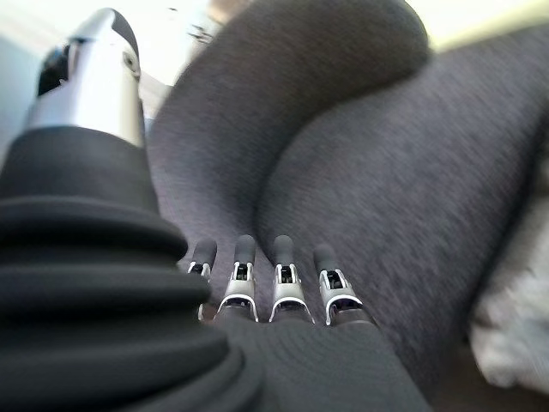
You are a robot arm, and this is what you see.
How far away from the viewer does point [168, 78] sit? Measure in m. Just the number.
1.529
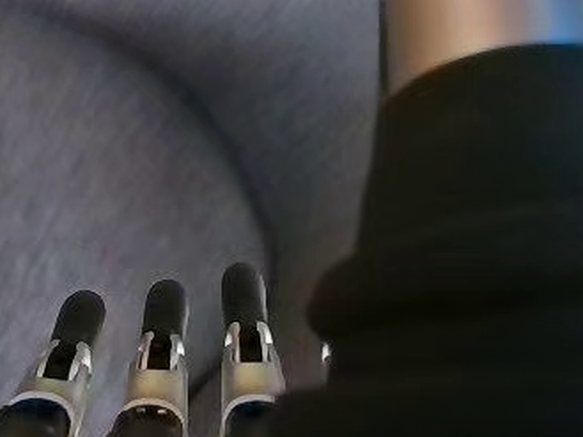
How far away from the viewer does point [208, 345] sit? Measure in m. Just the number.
0.537
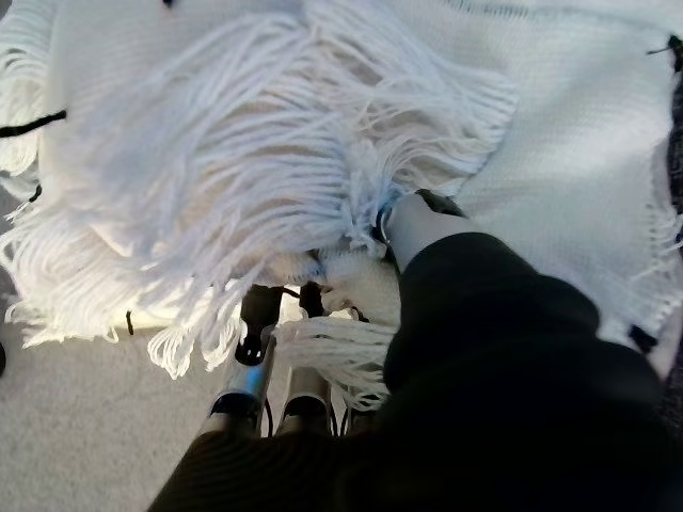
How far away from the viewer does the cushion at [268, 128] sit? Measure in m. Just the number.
0.094
